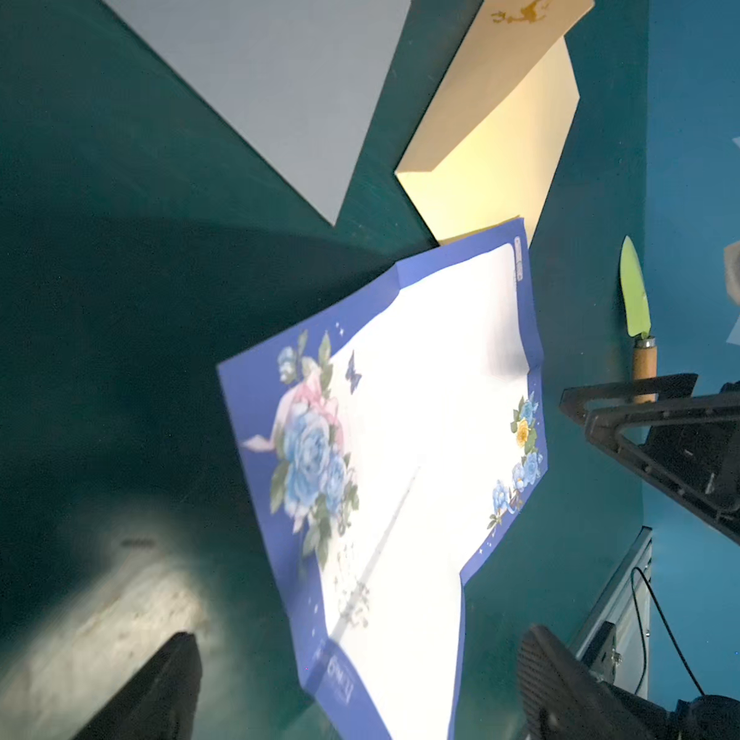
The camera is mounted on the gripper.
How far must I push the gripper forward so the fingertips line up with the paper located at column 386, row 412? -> 9.7 cm
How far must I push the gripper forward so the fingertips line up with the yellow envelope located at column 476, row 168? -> 18.9 cm
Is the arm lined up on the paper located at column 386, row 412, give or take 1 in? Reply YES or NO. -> YES
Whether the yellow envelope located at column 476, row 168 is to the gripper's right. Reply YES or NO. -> YES
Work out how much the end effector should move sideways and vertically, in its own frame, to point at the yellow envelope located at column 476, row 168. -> 6.3 cm right / 9.0 cm up
